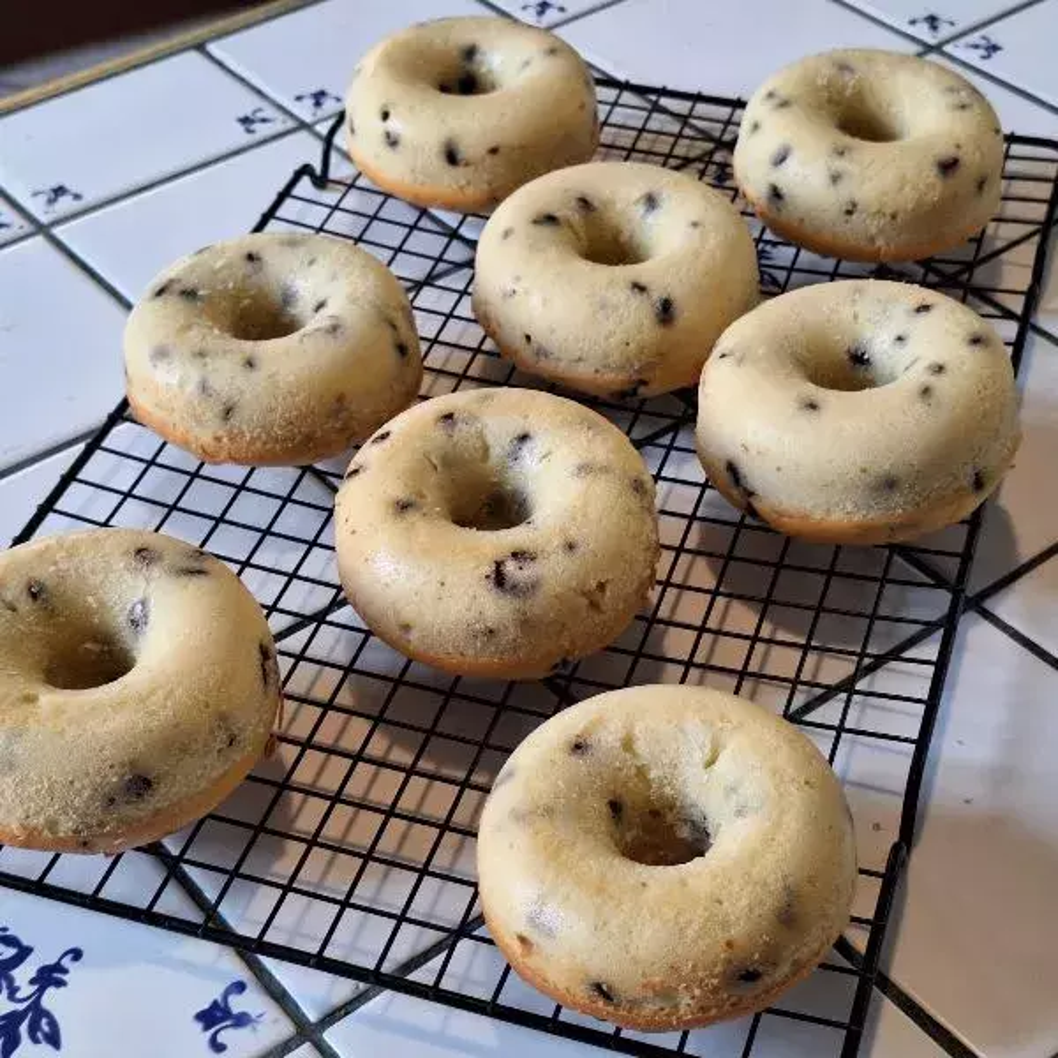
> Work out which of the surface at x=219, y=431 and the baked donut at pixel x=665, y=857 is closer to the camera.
That would be the baked donut at pixel x=665, y=857.
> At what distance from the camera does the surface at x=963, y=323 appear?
The depth is 0.617 m.
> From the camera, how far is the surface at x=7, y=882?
0.541 m or so.
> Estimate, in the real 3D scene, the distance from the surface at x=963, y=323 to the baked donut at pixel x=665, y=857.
They're about 0.175 m apart.
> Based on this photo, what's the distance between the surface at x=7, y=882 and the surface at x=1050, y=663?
It comes to 0.263 m.
